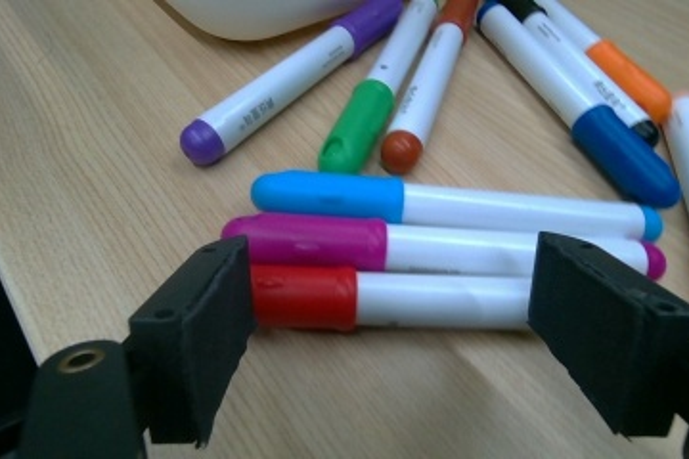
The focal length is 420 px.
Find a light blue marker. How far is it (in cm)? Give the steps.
Location: (450, 203)
Opposite edges: (251, 187), (661, 225)
Size in pixels = √((661 − 251)² + (225 − 187)²) = 412 px
Physical size ≈ 13.5 cm
Depth = focal length × physical size ÷ size in pixels = 420 × 13.5 ÷ 412 = 13.8 cm
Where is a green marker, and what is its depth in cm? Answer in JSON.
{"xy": [364, 119], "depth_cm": 15.4}
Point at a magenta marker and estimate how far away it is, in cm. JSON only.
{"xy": [431, 247], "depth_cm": 12.5}
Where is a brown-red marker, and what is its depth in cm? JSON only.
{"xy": [420, 94], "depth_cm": 16.2}
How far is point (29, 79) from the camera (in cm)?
16.7
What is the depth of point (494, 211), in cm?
13.6
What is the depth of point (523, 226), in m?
0.136
